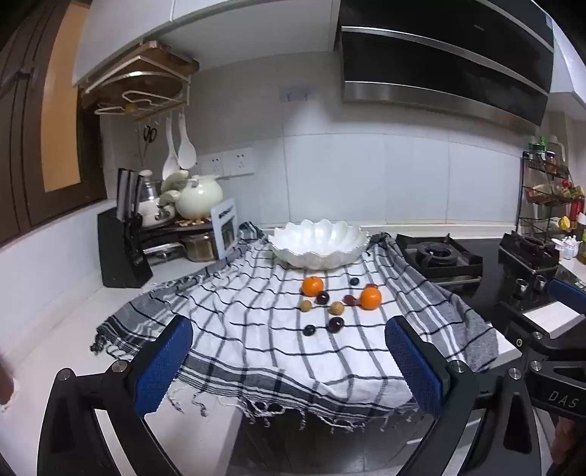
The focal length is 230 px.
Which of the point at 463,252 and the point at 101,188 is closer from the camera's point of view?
the point at 463,252

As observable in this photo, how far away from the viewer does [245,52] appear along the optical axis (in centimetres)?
56.9

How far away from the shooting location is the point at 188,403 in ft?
0.788

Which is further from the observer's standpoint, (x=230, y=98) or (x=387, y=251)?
(x=230, y=98)

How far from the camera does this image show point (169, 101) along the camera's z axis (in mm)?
588

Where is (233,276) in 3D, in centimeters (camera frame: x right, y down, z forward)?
(-15.7, 10.0, 59.5)

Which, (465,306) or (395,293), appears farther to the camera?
(395,293)

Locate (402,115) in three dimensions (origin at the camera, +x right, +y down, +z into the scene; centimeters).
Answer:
(37.5, -42.3, 66.0)

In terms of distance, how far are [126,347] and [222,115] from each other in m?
0.753

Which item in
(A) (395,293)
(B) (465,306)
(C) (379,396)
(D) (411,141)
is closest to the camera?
(C) (379,396)

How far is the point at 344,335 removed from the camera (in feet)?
1.208

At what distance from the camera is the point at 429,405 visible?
5.8cm

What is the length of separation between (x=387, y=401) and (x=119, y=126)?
43.20 inches

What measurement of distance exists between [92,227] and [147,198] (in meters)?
0.221

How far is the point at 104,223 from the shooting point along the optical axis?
48.6 cm

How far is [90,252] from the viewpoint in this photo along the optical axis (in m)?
0.530

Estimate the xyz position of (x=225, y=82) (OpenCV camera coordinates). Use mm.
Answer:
(-236, -557, 670)

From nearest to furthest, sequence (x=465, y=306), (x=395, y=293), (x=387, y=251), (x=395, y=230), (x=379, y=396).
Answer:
(x=379, y=396), (x=465, y=306), (x=395, y=293), (x=387, y=251), (x=395, y=230)

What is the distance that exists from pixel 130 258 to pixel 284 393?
539 mm

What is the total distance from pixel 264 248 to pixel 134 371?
714 millimetres

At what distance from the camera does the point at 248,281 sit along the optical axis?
1.859 feet

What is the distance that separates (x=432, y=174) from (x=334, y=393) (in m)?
0.776

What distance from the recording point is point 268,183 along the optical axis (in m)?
0.789
